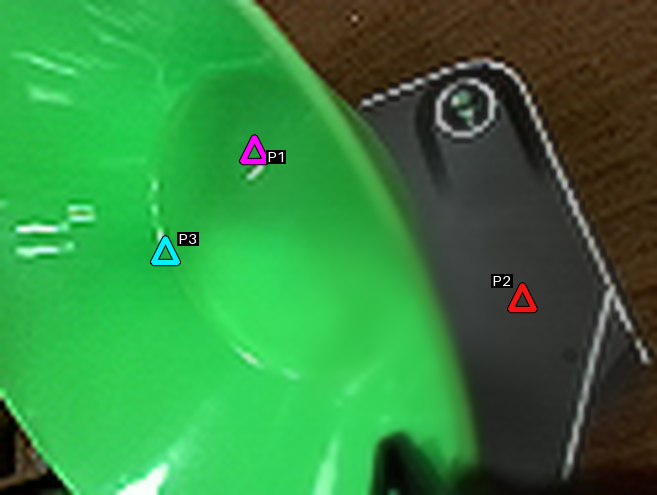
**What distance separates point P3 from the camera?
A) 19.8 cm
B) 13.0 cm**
A

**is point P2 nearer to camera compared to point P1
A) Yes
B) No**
B

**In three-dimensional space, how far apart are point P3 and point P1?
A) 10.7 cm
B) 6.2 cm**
B

